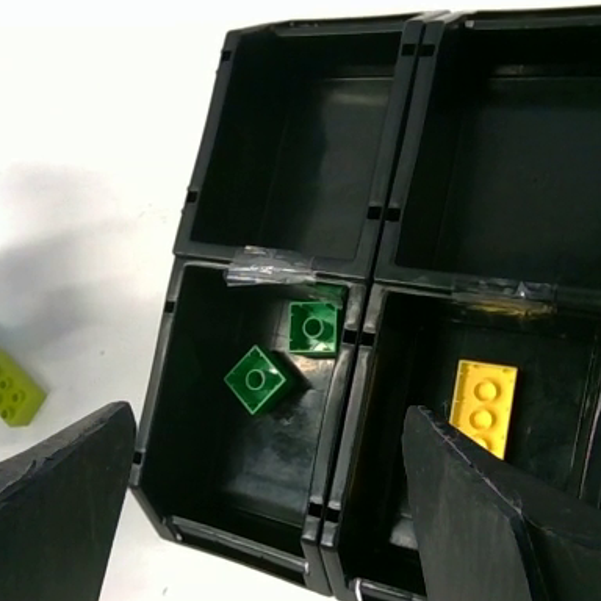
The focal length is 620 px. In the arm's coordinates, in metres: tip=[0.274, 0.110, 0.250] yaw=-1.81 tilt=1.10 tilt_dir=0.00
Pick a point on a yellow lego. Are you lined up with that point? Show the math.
Yellow lego: pixel (485, 385)
Going straight down, the gripper lands at: (453, 436)
Offset right in the image ≈ 0.021 m
Offset up in the image ≈ 0.028 m
Image right, in the arm's axes = (cos(yaw), sin(yaw)) = (cos(-1.81), sin(-1.81)) = (-0.237, -0.972)
Image up, in the arm's axes = (-sin(yaw), cos(yaw)) = (0.972, -0.237)
Move = offset right × image right + offset up × image up = 0.021 × (-0.237, -0.972) + 0.028 × (0.972, -0.237) = (0.022, -0.027) m
Target = tip + move = (0.274, 0.110) + (0.022, -0.027) = (0.296, 0.083) m
Length of the move = √(0.022² + (-0.027)²) = 0.035 m
Lined up (within 0.02 m)? 0.035 ≥ 0.02, so no
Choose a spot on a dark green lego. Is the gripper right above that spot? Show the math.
Dark green lego: pixel (255, 377)
Going straight down, the gripper lands at: (453, 436)
Offset right in the image ≈ -0.119 m
Offset up in the image ≈ 0.037 m
Image right, in the arm's axes = (cos(yaw), sin(yaw)) = (cos(-1.81), sin(-1.81)) = (-0.237, -0.972)
Image up, in the arm's axes = (-sin(yaw), cos(yaw)) = (0.972, -0.237)
Move = offset right × image right + offset up × image up = -0.119 × (-0.237, -0.972) + 0.037 × (0.972, -0.237) = (0.064, 0.107) m
Target = tip + move = (0.274, 0.110) + (0.064, 0.107) = (0.338, 0.217) m
Length of the move = √(0.064² + 0.107²) = 0.125 m
Lined up (within 0.02 m)? 0.125 ≥ 0.02, so no
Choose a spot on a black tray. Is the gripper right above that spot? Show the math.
Black tray: pixel (542, 127)
Going straight down, the gripper lands at: (453, 436)
Offset right in the image ≈ 0.061 m
Offset up in the image ≈ 0.182 m
Image right, in the arm's axes = (cos(yaw), sin(yaw)) = (cos(-1.81), sin(-1.81)) = (-0.237, -0.972)
Image up, in the arm's axes = (-sin(yaw), cos(yaw)) = (0.972, -0.237)
Move = offset right × image right + offset up × image up = 0.061 × (-0.237, -0.972) + 0.182 × (0.972, -0.237) = (0.162, -0.102) m
Target = tip + move = (0.274, 0.110) + (0.162, -0.102) = (0.436, 0.008) m
Length of the move = √(0.162² + (-0.102)²) = 0.191 m
Lined up (within 0.02 m)? 0.191 ≥ 0.02, so no
